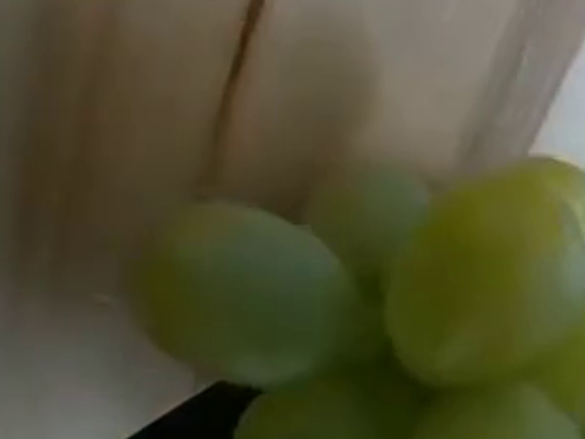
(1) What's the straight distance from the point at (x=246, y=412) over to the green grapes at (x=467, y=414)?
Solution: As the crow flies, the point at (x=246, y=412) to the green grapes at (x=467, y=414) is 0.026 m.
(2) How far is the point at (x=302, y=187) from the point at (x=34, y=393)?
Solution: Measured point to point, the point at (x=302, y=187) and the point at (x=34, y=393) are 0.048 m apart.
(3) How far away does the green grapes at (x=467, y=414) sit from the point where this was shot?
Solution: Relative to the camera, the green grapes at (x=467, y=414) sits at a depth of 0.066 m.
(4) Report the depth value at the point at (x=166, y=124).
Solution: The distance from the camera to the point at (x=166, y=124) is 0.084 m.
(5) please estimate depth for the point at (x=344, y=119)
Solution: The range from the camera to the point at (x=344, y=119) is 0.090 m.
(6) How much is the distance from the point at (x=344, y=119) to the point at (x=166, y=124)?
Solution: The vector from the point at (x=344, y=119) to the point at (x=166, y=124) has a length of 0.022 m.
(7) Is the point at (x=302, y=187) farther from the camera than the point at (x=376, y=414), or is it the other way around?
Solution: In terms of distance to the camera, between the point at (x=302, y=187) and the point at (x=376, y=414) the larger belongs to the point at (x=302, y=187).
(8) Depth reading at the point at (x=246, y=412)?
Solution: The point at (x=246, y=412) appears at a camera distance of 0.079 m.
